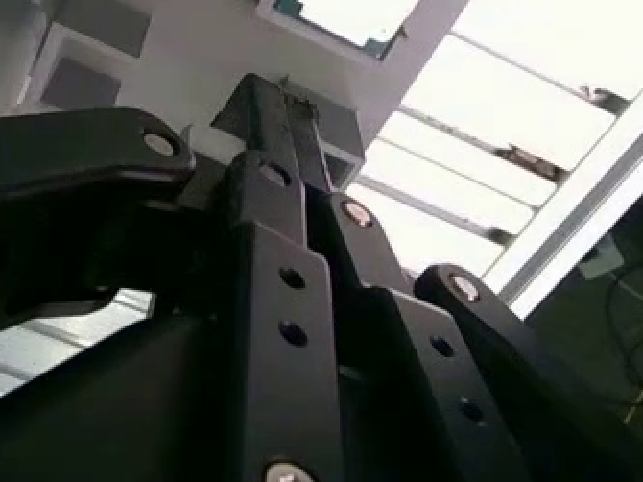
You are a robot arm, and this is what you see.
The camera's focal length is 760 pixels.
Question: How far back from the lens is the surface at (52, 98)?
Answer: 27 cm or so.

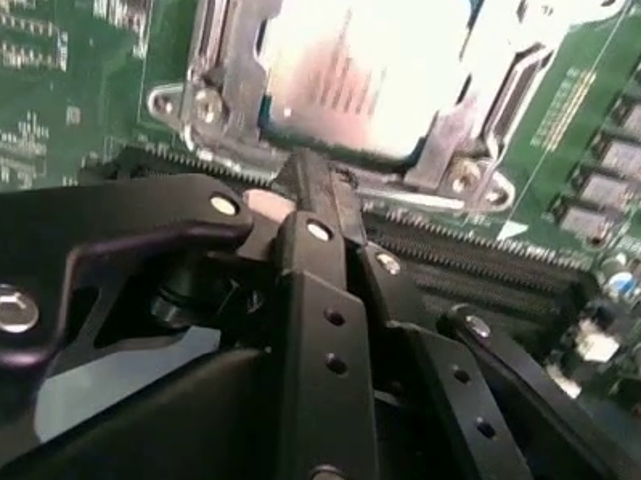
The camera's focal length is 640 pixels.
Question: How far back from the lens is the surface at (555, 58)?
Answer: 16 cm or so.

